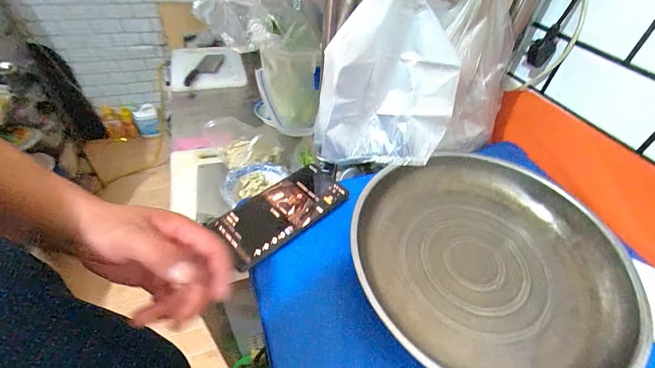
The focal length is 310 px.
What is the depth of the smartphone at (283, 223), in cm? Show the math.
Edges: (234, 265), (347, 189)
Real size across the view ≈ 16.3 cm
Size in the image = √((347 − 234)² + (265 − 189)²) = 136 px
Depth = focal length × real size / size in the image = 310 × 16.3 / 136 = 37.2 cm
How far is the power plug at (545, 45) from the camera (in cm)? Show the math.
Edges: (526, 61), (559, 30)
Real size across the view ≈ 6.3 cm
Size in the image = √((559 − 526)² + (61 − 30)²) = 45 px
Depth = focal length × real size / size in the image = 310 × 6.3 / 45 = 43.4 cm
